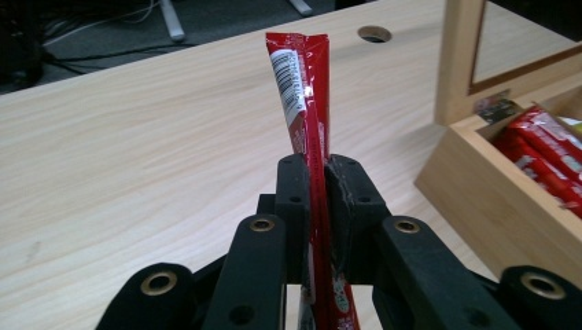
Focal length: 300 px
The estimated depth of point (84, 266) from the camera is 0.218 m.
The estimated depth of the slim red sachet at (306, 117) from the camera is 0.109 m.
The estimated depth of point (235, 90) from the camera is 0.348 m.
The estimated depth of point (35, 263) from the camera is 0.219 m.
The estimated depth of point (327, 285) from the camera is 0.083 m.
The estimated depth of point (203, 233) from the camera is 0.237 m.
